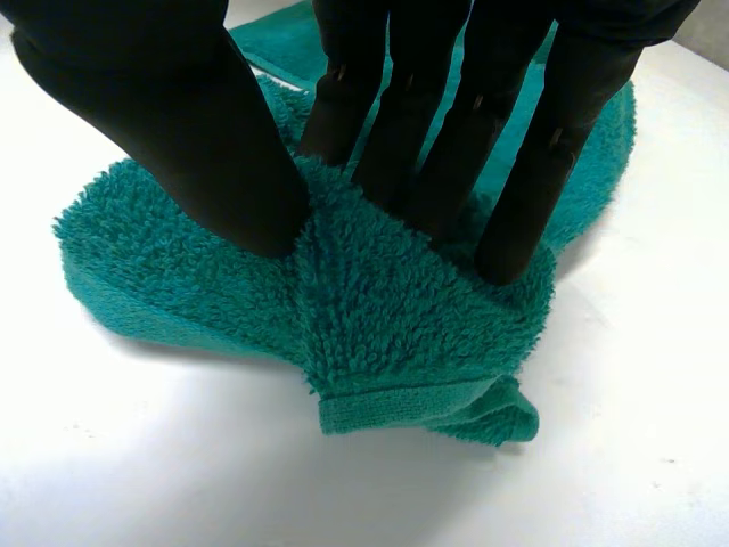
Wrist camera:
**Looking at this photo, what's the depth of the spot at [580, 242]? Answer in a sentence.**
Seen from the camera, the spot at [580, 242] lies at a depth of 23.9 cm.

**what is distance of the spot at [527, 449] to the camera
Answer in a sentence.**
From where the picture was taken, the spot at [527, 449] is about 15.4 cm away.

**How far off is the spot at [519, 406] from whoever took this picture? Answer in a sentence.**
The spot at [519, 406] lies at roughly 14.2 cm from the camera.

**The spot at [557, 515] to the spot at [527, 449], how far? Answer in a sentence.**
The actual distance between the spot at [557, 515] and the spot at [527, 449] is close to 2.1 cm.

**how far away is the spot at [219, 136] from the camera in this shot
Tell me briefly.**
The scene depth at the spot at [219, 136] is 6.6 cm.

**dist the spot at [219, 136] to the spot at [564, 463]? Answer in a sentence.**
A string stretched from the spot at [219, 136] to the spot at [564, 463] would measure 15.3 cm.

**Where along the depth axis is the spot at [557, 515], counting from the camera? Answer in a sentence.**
From where the picture was taken, the spot at [557, 515] is about 14.1 cm away.

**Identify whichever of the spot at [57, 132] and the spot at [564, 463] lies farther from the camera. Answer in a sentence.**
Depth comparison of the spot at [57, 132] and the spot at [564, 463]: the farther is the spot at [57, 132].

